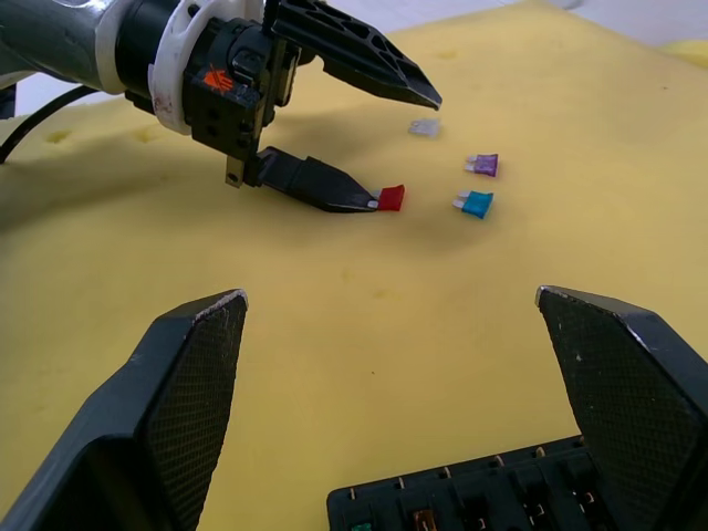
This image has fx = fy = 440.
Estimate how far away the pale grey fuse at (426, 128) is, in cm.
29.8
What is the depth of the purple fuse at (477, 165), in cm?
25.5
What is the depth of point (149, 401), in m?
0.061
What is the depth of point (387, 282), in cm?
20.4
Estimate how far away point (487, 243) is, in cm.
21.8
